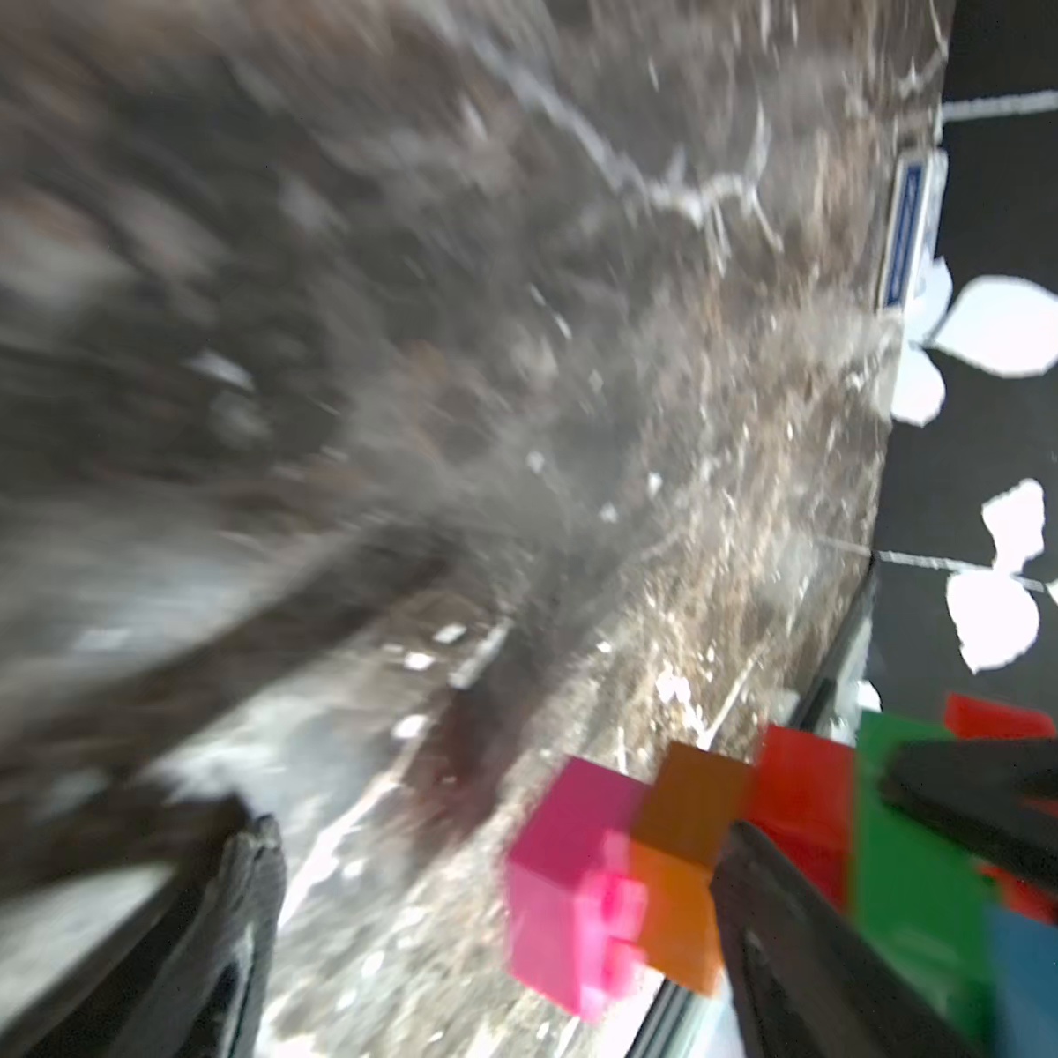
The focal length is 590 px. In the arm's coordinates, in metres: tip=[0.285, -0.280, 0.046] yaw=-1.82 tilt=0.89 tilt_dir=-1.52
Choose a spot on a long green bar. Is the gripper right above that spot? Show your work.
Long green bar: pixel (912, 863)
Going straight down, the gripper lands at: (367, 767)
Offset right in the picture ≈ 0.057 m
Offset up in the picture ≈ -0.012 m
Picture right, in the arm's axes = (cos(yaw), sin(yaw)) = (cos(-1.82), sin(-1.82)) = (-0.247, -0.969)
Picture up, in the arm's axes = (-sin(yaw), cos(yaw)) = (0.969, -0.247)
Move = offset right × picture right + offset up × picture up = 0.057 × (-0.247, -0.969) + (-0.012) × (0.969, -0.247) = (-0.026, -0.052) m
Target = tip + move = (0.285, -0.280) + (-0.026, -0.052) = (0.259, -0.332) m
Length of the move = √((-0.026)² + (-0.052)²) = 0.058 m
Lined up (within 0.02 m)? 0.058 ≥ 0.02, so no
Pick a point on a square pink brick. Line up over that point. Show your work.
Square pink brick: pixel (569, 877)
Going straight down, the gripper lands at: (367, 767)
Offset right in the picture ≈ 0.020 m
Offset up in the picture ≈ -0.018 m
Picture right, in the arm's axes = (cos(yaw), sin(yaw)) = (cos(-1.82), sin(-1.82)) = (-0.247, -0.969)
Picture up, in the arm's axes = (-sin(yaw), cos(yaw)) = (0.969, -0.247)
Move = offset right × picture right + offset up × picture up = 0.020 × (-0.247, -0.969) + (-0.018) × (0.969, -0.247) = (-0.022, -0.015) m
Target = tip + move = (0.285, -0.280) + (-0.022, -0.015) = (0.263, -0.295) m
Length of the move = √((-0.022)² + (-0.015)²) = 0.027 m
Lined up before moving (within 0.02 m)? 0.027 ≥ 0.02, so no
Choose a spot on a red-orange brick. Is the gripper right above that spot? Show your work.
Red-orange brick: pixel (804, 807)
Going straight down, the gripper lands at: (367, 767)
Offset right in the picture ≈ 0.058 m
Offset up in the picture ≈ -0.011 m
Picture right, in the arm's axes = (cos(yaw), sin(yaw)) = (cos(-1.82), sin(-1.82)) = (-0.247, -0.969)
Picture up, in the arm's axes = (-sin(yaw), cos(yaw)) = (0.969, -0.247)
Move = offset right × picture right + offset up × picture up = 0.058 × (-0.247, -0.969) + (-0.011) × (0.969, -0.247) = (-0.025, -0.053) m
Target = tip + move = (0.285, -0.280) + (-0.025, -0.053) = (0.260, -0.333) m
Length of the move = √((-0.025)² + (-0.053)²) = 0.059 m
Lined up (within 0.02 m)? 0.059 ≥ 0.02, so no
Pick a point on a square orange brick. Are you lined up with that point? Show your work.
Square orange brick: pixel (691, 816)
Going straight down, the gripper lands at: (367, 767)
Offset right in the picture ≈ 0.046 m
Offset up in the picture ≈ -0.015 m
Picture right, in the arm's axes = (cos(yaw), sin(yaw)) = (cos(-1.82), sin(-1.82)) = (-0.247, -0.969)
Picture up, in the arm's axes = (-sin(yaw), cos(yaw)) = (0.969, -0.247)
Move = offset right × picture right + offset up × picture up = 0.046 × (-0.247, -0.969) + (-0.015) × (0.969, -0.247) = (-0.026, -0.041) m
Target = tip + move = (0.285, -0.280) + (-0.026, -0.041) = (0.259, -0.321) m
Length of the move = √((-0.026)² + (-0.041)²) = 0.049 m
Lined up (within 0.02 m)? 0.049 ≥ 0.02, so no
